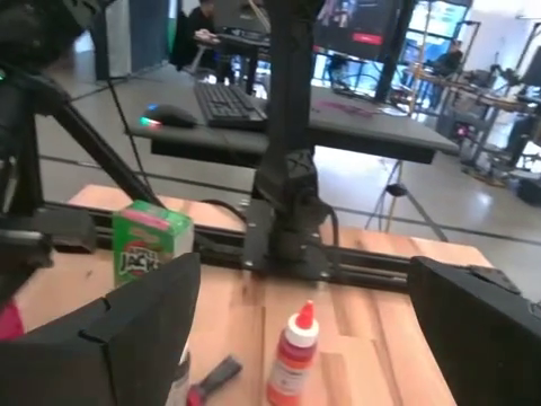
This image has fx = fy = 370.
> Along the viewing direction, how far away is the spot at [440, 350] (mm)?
88
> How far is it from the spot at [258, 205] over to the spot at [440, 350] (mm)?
574
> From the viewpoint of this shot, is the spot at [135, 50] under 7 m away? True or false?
true
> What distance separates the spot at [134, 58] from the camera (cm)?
507.3
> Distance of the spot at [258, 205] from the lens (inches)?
25.9
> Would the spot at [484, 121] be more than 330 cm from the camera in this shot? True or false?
true
